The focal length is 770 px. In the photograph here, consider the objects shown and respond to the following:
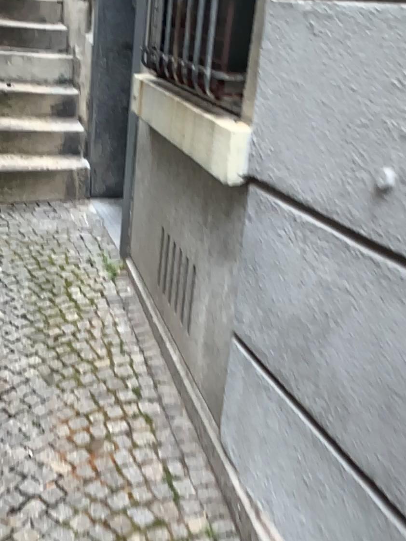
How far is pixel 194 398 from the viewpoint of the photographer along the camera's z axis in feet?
7.37

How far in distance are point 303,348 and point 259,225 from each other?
1.07ft

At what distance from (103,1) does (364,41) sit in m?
3.08

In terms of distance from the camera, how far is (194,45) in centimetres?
212

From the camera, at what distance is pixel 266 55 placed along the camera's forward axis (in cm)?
168

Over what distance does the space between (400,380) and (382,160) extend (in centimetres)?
37

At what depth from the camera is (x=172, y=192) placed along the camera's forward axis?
2.51 m

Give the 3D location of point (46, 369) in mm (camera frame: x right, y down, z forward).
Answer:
(-507, 322, 2455)

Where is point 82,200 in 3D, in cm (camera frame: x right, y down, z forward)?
(-66, -39, 416)

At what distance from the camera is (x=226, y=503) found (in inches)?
76.1

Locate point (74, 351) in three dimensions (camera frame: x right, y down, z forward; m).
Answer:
(-0.43, 0.28, 2.58)

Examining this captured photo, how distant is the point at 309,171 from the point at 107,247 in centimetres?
203

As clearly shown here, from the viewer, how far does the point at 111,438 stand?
214 cm

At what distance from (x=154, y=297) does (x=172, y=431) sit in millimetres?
646

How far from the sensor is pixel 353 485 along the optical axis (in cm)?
141

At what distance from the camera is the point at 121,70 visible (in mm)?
4013

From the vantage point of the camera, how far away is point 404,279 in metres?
1.25
